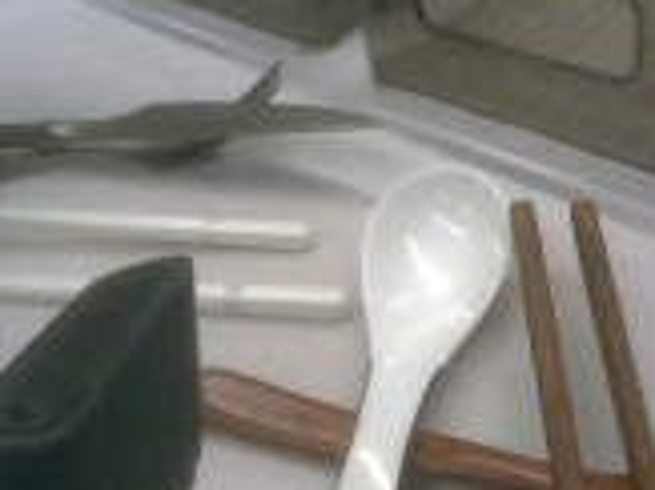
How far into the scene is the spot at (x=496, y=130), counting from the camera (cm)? Approx. 30.5 centimeters.
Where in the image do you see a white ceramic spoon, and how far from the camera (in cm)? (x=403, y=375), 20.9 centimeters
